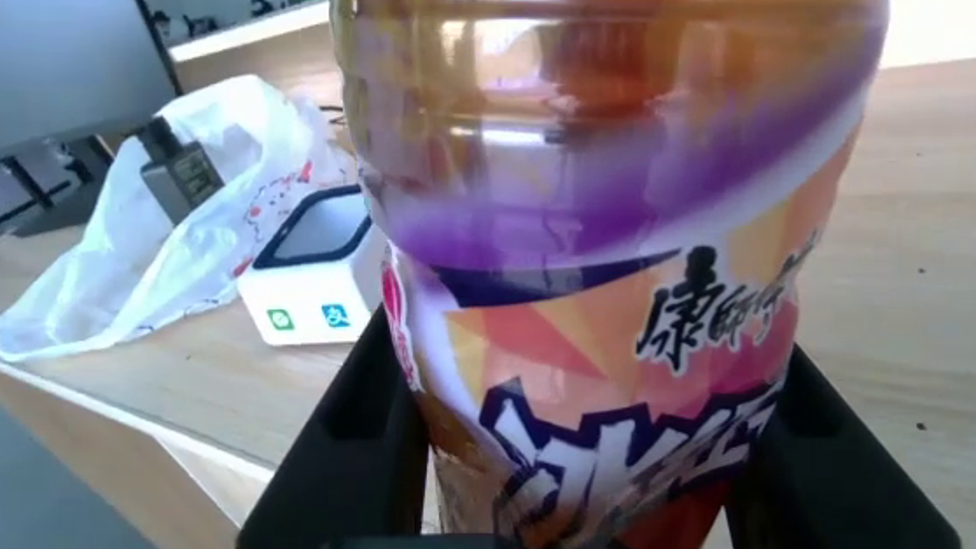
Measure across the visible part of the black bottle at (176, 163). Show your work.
True size ≈ 6.3 cm
Endpoints: (147, 184), (200, 146)
Apparent size = √((200 - 147)² + (184 - 146)²) = 65 px
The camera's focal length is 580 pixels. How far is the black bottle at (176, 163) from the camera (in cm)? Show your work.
Depth = focal length × true size / apparent size = 580 × 6.3 / 65 = 56.2 cm
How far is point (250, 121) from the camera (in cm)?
62.2
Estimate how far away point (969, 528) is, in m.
0.196
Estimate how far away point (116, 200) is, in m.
0.597
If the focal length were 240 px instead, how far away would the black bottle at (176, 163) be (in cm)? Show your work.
Depth = focal length × true size / apparent size = 240 × 6.3 / 65 = 23.3 cm
